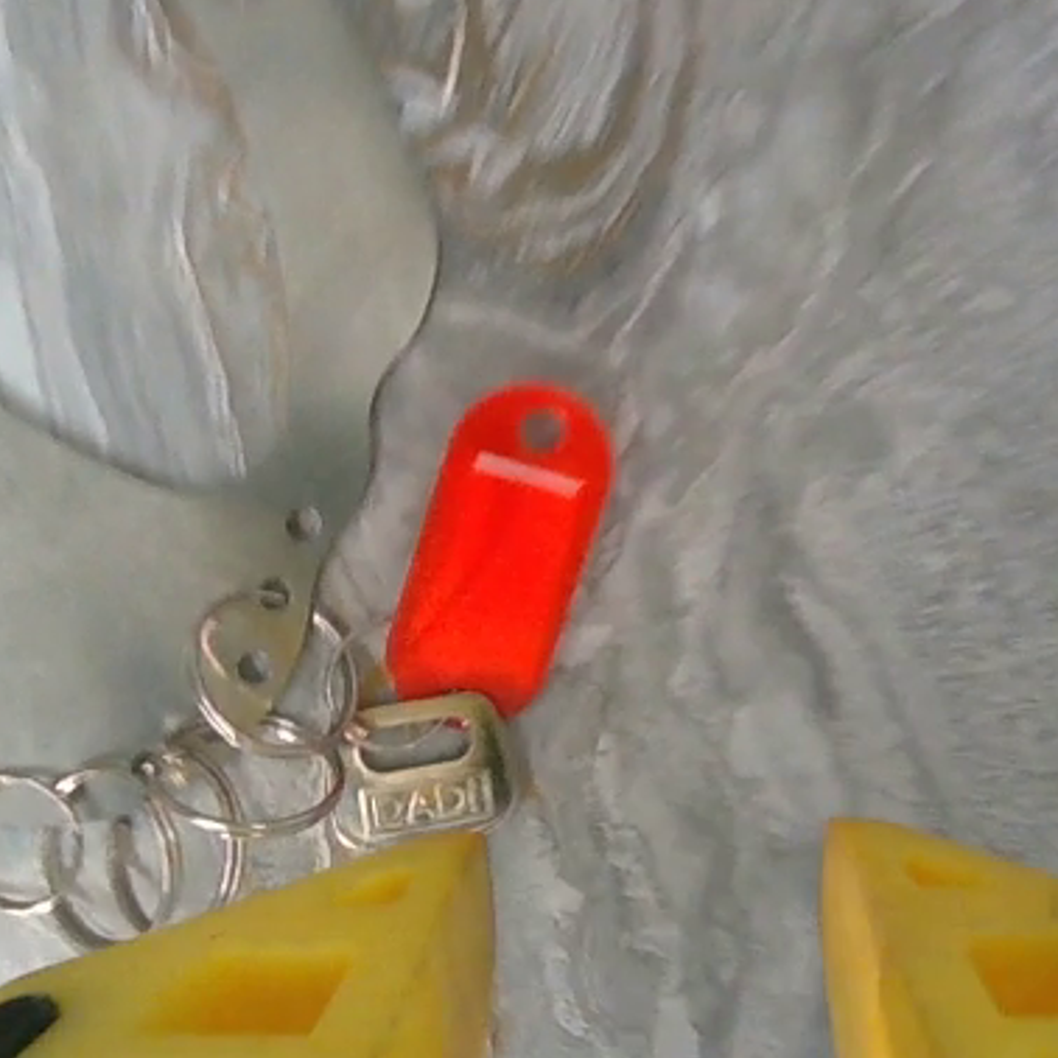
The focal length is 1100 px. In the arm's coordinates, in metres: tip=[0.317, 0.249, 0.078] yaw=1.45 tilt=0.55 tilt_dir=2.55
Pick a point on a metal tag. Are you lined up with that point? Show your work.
Metal tag: at (466, 793)
Spot straight below the gripper: (538, 738)
Error right in the image ≈ -0.010 m
Error up in the image ≈ -0.007 m
Image right, in the arm's axes = (cos(yaw), sin(yaw)) = (cos(1.45), sin(1.45)) = (0.121, 0.993)
Image up, in the arm's axes = (-sin(yaw), cos(yaw)) = (-0.993, 0.121)
Move = error right × image right + error up × image up = -0.010 × (0.121, 0.993) + (-0.007) × (-0.993, 0.121) = (0.006, -0.011) m
Goal = tip + move = (0.317, 0.249) + (0.006, -0.011) = (0.323, 0.238) m
Length of the move = √(0.006² + (-0.011)²) = 0.013 m
Lined up (within 0.02 m)? 0.013 < 0.02, so yes
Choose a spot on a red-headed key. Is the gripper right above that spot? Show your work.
Red-headed key: at (522, 485)
Spot straight below the gripper: (538, 738)
Error right in the image ≈ -0.003 m
Error up in the image ≈ 0.035 m
Image right, in the arm's axes = (cos(yaw), sin(yaw)) = (cos(1.45), sin(1.45)) = (0.121, 0.993)
Image up, in the arm's axes = (-sin(yaw), cos(yaw)) = (-0.993, 0.121)
Move = error right × image right + error up × image up = -0.003 × (0.121, 0.993) + 0.035 × (-0.993, 0.121) = (-0.035, 0.001) m
Goal = tip + move = (0.317, 0.249) + (-0.035, 0.001) = (0.282, 0.250) m
Length of the move = √((-0.035)² + 0.001²) = 0.035 m
Lined up (within 0.02 m)? 0.035 ≥ 0.02, so no
